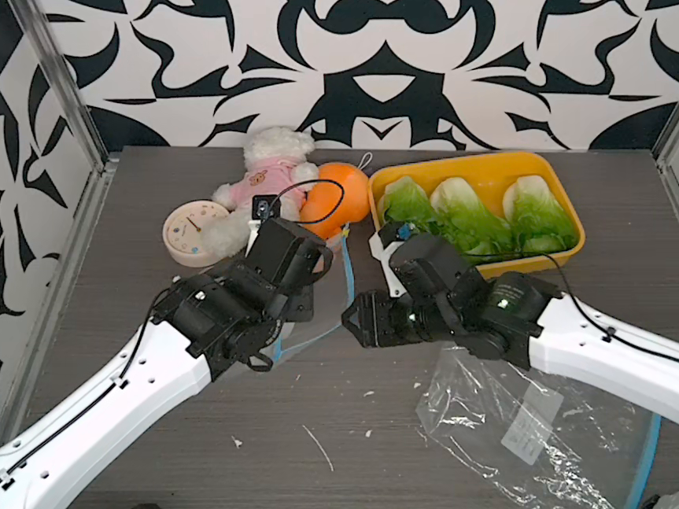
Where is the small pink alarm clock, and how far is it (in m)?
(183, 241), 1.051 m
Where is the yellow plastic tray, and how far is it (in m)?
(506, 207), 1.082 m
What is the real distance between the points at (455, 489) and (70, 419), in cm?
57.3
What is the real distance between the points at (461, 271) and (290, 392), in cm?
43.3
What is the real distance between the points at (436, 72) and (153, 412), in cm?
85.3
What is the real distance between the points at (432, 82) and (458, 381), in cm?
57.3
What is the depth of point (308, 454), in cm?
85.8
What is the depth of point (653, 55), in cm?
111.8
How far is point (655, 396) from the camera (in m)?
0.48
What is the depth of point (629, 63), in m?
1.13
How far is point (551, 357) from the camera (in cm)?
53.1
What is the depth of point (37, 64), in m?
1.05
